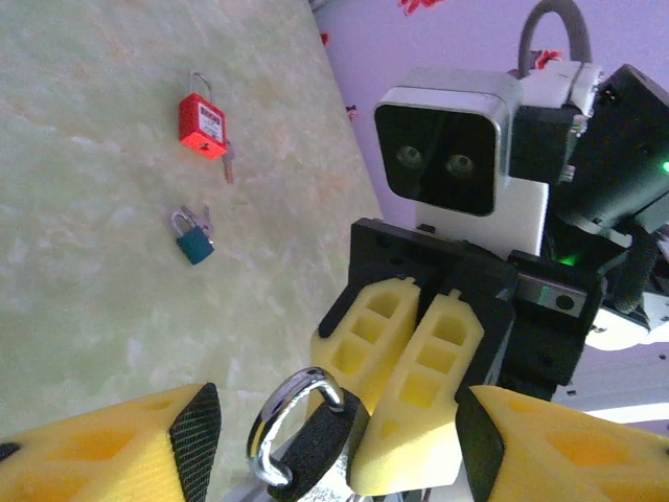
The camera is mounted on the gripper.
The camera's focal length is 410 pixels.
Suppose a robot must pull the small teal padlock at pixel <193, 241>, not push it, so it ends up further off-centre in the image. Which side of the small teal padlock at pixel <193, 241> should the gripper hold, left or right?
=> left
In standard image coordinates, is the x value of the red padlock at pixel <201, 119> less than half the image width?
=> yes
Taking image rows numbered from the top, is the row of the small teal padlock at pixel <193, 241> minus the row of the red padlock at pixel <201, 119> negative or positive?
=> positive
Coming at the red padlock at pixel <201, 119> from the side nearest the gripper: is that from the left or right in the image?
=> right
